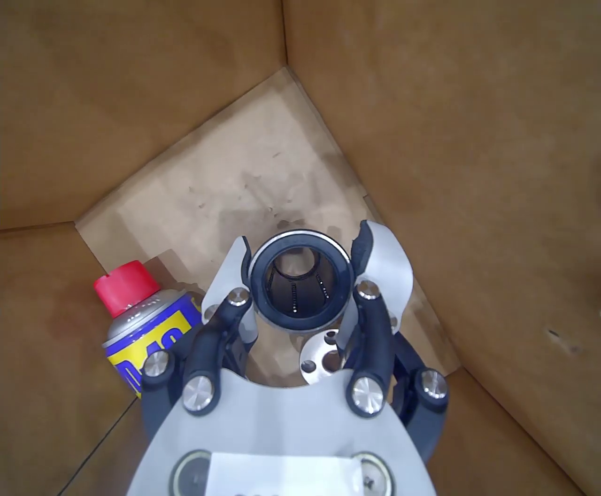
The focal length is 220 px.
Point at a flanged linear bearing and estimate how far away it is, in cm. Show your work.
Pixel: (302, 315)
Opposite edges: (281, 328), (318, 232)
Apparent size = sqrt((318 - 281)**2 + (328 - 232)**2) = 103 px
Actual size ~ 4.7 cm
Depth = focal length * actual size / apparent size = 220 * 4.7 / 103 = 10.0 cm
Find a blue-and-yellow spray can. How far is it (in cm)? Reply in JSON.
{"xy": [149, 325], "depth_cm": 12.9}
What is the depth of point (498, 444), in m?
0.126
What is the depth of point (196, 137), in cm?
16.6
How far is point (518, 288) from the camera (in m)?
0.073
